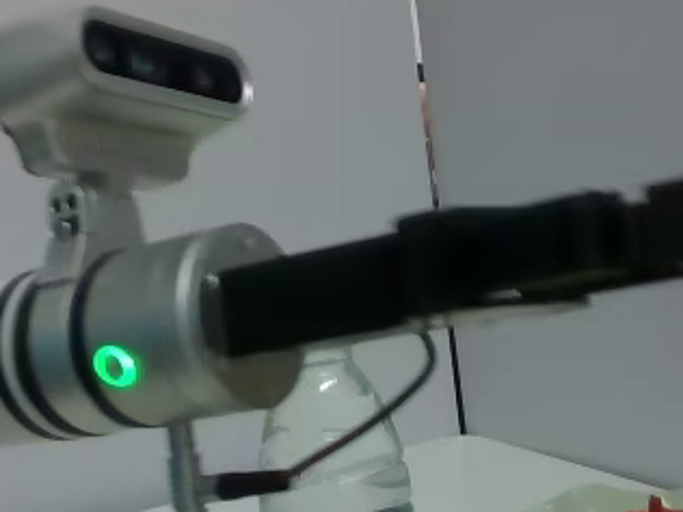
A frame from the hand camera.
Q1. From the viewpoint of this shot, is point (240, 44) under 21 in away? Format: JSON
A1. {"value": false}

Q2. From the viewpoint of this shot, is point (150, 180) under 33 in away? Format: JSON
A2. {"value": true}

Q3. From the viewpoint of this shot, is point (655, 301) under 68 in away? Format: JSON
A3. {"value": true}

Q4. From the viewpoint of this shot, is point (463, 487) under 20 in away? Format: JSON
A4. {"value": false}

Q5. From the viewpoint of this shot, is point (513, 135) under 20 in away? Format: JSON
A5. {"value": false}

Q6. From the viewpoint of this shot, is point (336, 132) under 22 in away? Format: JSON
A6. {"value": false}

